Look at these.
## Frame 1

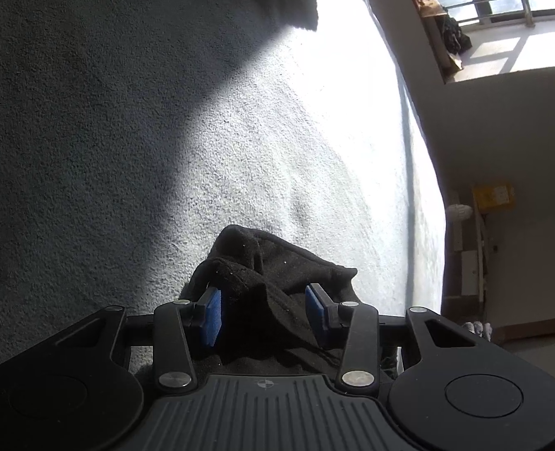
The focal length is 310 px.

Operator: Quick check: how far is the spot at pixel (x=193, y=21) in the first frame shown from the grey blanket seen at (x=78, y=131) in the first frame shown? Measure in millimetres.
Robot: roughly 120 millimetres
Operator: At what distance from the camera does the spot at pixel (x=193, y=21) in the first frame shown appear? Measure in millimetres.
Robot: The depth is 175 millimetres.
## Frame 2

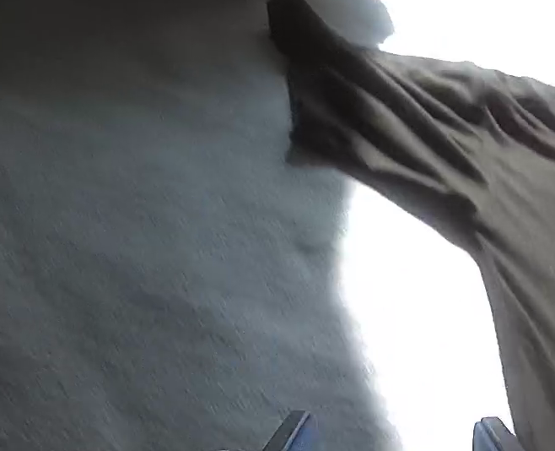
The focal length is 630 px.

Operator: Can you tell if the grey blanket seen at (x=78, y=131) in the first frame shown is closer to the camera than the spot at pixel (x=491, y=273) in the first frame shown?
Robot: Yes.
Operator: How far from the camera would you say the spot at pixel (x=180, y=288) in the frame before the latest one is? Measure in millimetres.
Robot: Approximately 153 millimetres.
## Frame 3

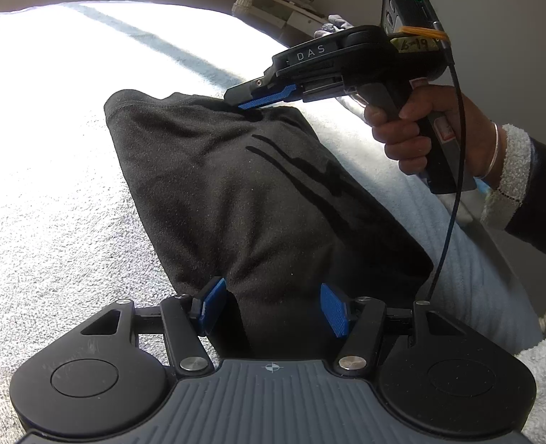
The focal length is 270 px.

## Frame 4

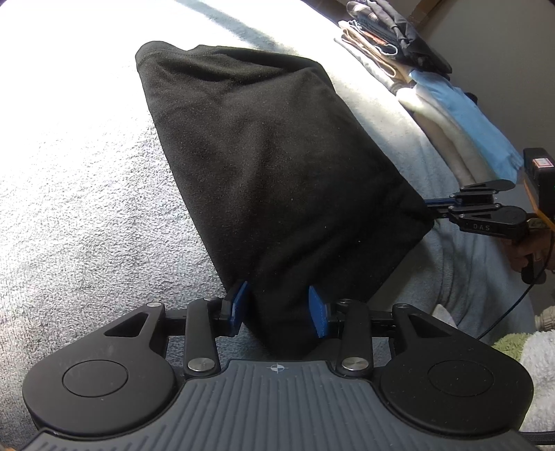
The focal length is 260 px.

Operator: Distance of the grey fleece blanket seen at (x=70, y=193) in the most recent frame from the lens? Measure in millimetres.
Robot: Its depth is about 133 millimetres.
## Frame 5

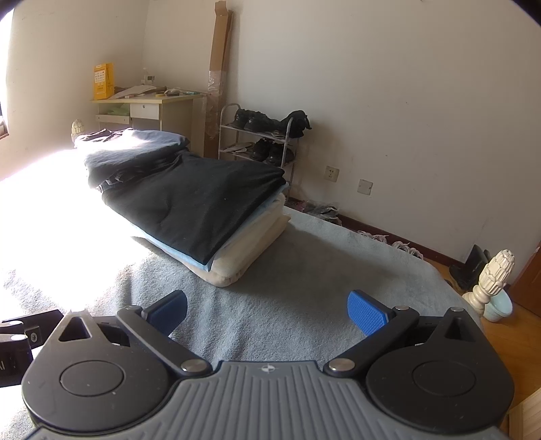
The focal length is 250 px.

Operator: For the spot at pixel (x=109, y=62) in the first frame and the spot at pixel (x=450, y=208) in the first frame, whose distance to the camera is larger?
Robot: The spot at pixel (x=450, y=208) in the first frame is the more distant one.
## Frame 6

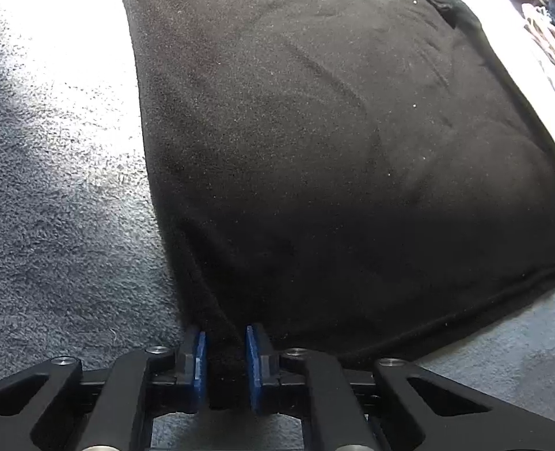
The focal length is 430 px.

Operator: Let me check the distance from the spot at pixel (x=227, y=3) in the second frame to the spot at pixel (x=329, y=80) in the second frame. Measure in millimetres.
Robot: Somewhere around 116 millimetres.
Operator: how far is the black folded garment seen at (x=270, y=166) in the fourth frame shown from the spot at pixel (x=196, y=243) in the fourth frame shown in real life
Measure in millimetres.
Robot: The distance is about 78 millimetres.
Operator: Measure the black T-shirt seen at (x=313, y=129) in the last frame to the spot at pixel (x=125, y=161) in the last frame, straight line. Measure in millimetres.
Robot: Somewhere around 98 millimetres.
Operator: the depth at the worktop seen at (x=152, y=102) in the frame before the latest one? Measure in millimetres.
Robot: Looks like 1210 millimetres.
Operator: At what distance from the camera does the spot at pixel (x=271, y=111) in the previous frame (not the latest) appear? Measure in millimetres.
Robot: Around 1383 millimetres.
